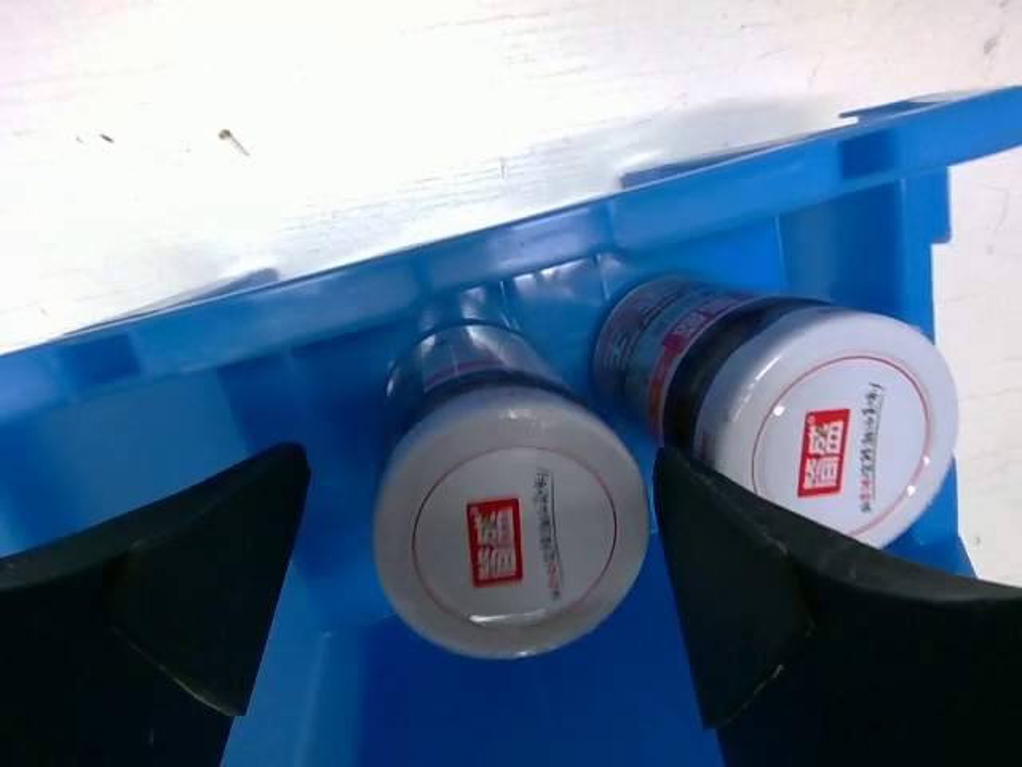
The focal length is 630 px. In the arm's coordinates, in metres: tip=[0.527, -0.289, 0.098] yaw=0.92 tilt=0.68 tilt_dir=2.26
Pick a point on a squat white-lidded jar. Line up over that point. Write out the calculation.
Squat white-lidded jar: pixel (511, 518)
Where the gripper would land: (476, 459)
Error right in the picture ≈ 0.004 m
Error up in the picture ≈ -0.003 m
Picture right, in the arm's axes = (cos(yaw), sin(yaw)) = (cos(0.92), sin(0.92)) = (0.606, 0.796)
Picture up, in the arm's axes = (-sin(yaw), cos(yaw)) = (-0.796, 0.606)
Move = error right * picture right + error up * picture up = 0.004 * (0.606, 0.796) + (-0.003) * (-0.796, 0.606) = (0.005, 0.001) m
Target = tip + move = (0.527, -0.289) + (0.005, 0.001) = (0.532, -0.288) m
Distance to move = sqrt(0.005^2 + 0.001^2) = 0.005 m
Lined up to begin with (within 0.02 m)? 0.005 < 0.02, so yes
